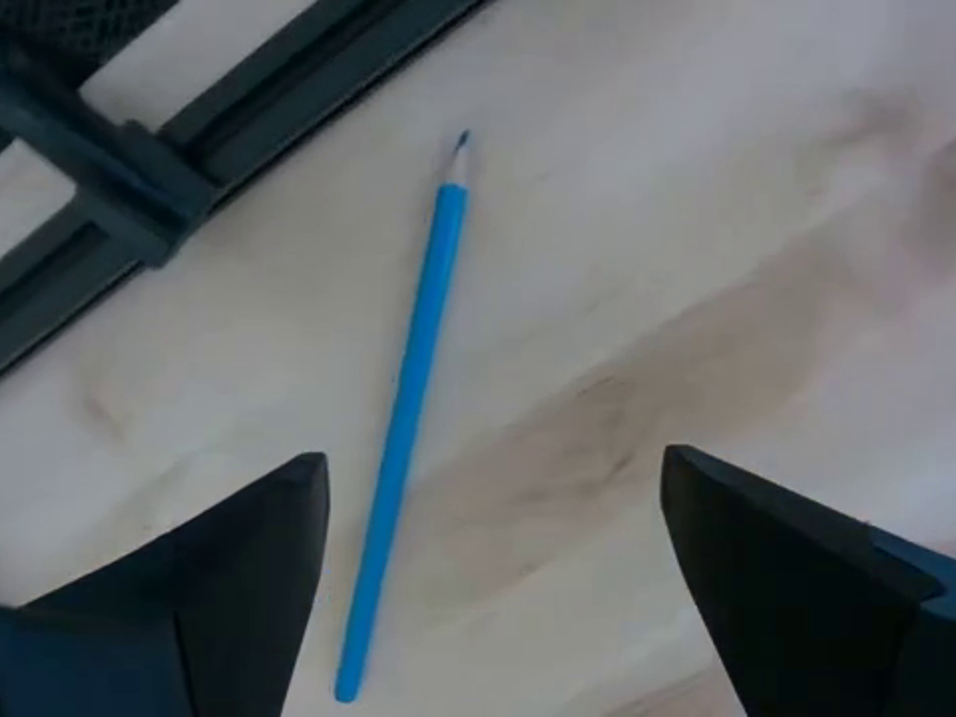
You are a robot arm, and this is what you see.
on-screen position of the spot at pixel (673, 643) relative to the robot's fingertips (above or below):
below
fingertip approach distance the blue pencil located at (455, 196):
8 cm
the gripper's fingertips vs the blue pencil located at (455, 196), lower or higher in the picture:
lower
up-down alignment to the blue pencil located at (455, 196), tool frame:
4 cm up
